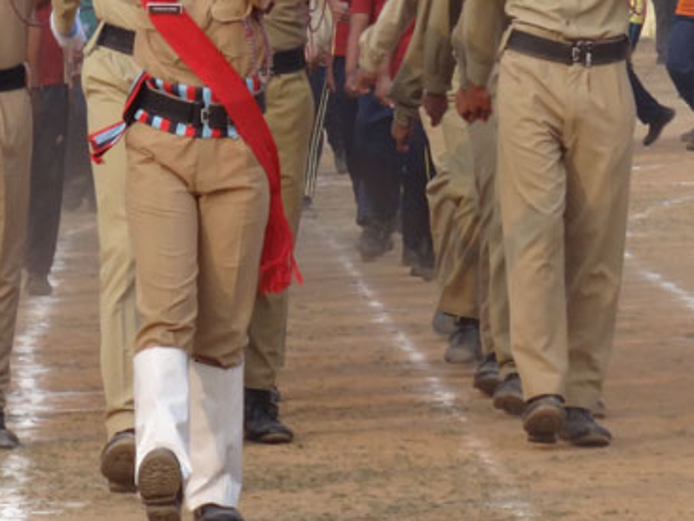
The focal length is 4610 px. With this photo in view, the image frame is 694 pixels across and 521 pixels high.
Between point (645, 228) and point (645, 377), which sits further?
point (645, 228)

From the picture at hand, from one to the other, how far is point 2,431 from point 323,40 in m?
4.21

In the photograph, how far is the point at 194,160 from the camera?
11.5 metres

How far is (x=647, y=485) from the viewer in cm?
1287

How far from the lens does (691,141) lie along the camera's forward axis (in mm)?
32773

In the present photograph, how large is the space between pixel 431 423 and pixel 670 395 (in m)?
1.27

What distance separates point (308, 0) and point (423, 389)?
5.94 ft

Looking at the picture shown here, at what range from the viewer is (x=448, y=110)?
17166mm

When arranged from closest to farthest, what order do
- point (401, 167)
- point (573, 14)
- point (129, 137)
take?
point (129, 137)
point (573, 14)
point (401, 167)

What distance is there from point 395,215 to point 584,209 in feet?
28.6

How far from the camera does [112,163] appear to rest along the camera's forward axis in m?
12.5

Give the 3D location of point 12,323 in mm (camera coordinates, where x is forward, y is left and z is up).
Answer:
(14198, 1031, -193)

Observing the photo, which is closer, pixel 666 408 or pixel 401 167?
pixel 666 408

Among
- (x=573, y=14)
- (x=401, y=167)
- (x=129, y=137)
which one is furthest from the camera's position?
(x=401, y=167)

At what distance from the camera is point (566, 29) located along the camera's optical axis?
45.5 feet

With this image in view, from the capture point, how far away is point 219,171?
455 inches

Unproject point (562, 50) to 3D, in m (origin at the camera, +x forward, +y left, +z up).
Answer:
(13.90, -0.65, 0.63)

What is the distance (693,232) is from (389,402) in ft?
29.1

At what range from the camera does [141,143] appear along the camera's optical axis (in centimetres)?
1162

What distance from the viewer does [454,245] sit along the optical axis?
17.1m

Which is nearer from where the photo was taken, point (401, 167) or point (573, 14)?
point (573, 14)

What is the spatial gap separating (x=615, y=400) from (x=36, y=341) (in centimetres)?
314

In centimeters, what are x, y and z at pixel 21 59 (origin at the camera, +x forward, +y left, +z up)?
(1392, 98, 61)
